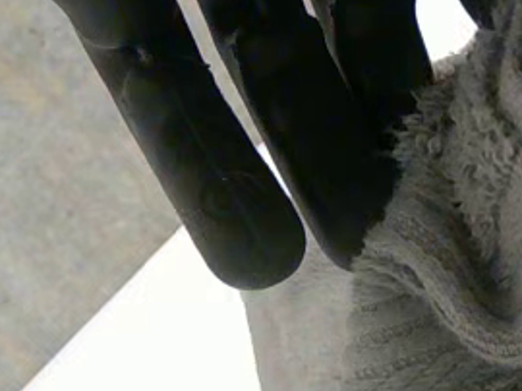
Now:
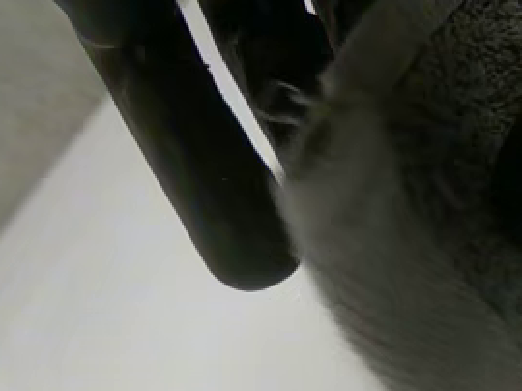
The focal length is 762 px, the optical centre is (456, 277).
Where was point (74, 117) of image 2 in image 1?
[135, 256]
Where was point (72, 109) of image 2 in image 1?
[134, 247]
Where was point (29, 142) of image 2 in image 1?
[86, 276]
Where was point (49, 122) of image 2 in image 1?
[108, 258]
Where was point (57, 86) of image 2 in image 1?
[120, 222]
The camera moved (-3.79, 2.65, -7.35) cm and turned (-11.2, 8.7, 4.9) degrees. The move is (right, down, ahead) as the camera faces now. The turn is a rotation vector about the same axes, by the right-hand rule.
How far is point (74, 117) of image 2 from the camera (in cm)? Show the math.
In image 1: (135, 256)
Lens distortion: small
Without the rotation = (135, 256) rotated by (11.2, -8.7, -4.9) degrees = (-29, 132)
Disparity in x = -29 - 74 = -103 px
Pixels from centre = -29 - 456 = -485 px
Depth = (focal length * move right - pixels from centre * move ahead) / disparity = (762 * (-3.79) - (-485) * (-7.35)) / (-103) = (-2887.98 - 3564.75) / (-103) = -6452.73 / (-103) = 62.6 cm
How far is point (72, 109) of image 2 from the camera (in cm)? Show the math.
In image 1: (134, 247)
Lens distortion: small
Without the rotation = (134, 247) rotated by (11.2, -8.7, -4.9) degrees = (-32, 122)
Disparity in x = -32 - 72 = -104 px
Pixels from centre = -32 - 456 = -488 px
Depth = (focal length * move right - pixels from centre * move ahead) / disparity = (762 * (-3.79) - (-488) * (-7.35)) / (-104) = (-2887.98 - 3586.8) / (-104) = -6474.78 / (-104) = 62.3 cm
